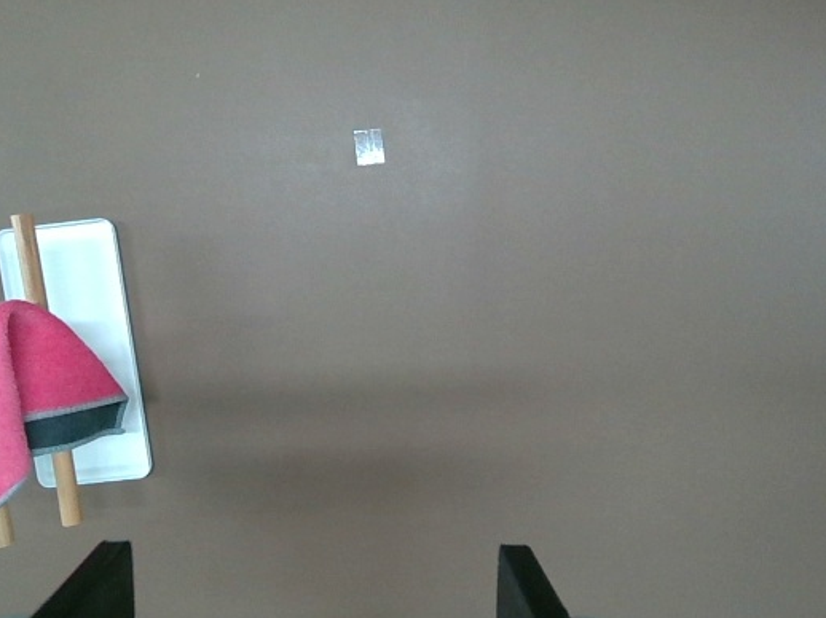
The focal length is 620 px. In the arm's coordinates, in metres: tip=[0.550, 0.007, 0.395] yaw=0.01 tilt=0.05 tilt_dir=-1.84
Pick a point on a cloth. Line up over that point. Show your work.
Cloth: at (3, 387)
Where the gripper would land: (352, 329)
Error right in the picture ≈ -0.236 m
Error up in the picture ≈ -0.014 m
Picture right, in the arm's axes = (cos(yaw), sin(yaw)) = (cos(0.01), sin(0.01)) = (1.000, 0.010)
Picture up, in the arm's axes = (-sin(yaw), cos(yaw)) = (-0.010, 1.000)
Move = error right * picture right + error up * picture up = -0.236 * (1.000, 0.010) + (-0.014) * (-0.010, 1.000) = (-0.236, -0.016) m
New position = tip + move = (0.550, 0.007) + (-0.236, -0.016) = (0.314, -0.009) m
Distance to move = sqrt((-0.236)^2 + (-0.016)^2) = 0.237 m
Lined up before moving (within 0.02 m)? 0.237 >= 0.02, so no
